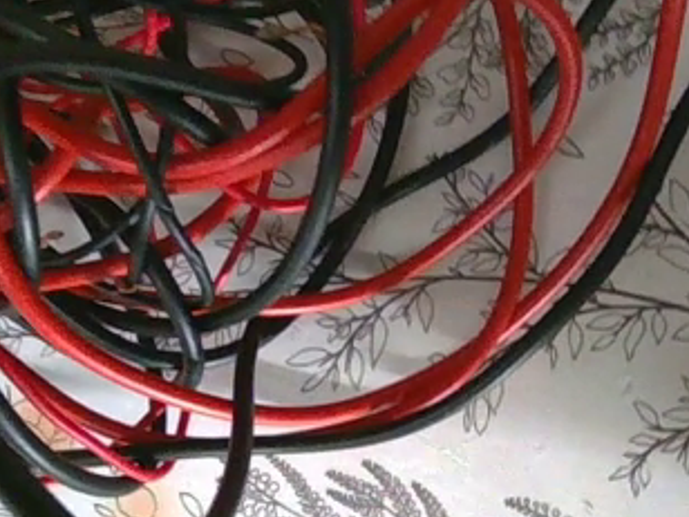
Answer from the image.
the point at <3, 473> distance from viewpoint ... 6.6 centimeters
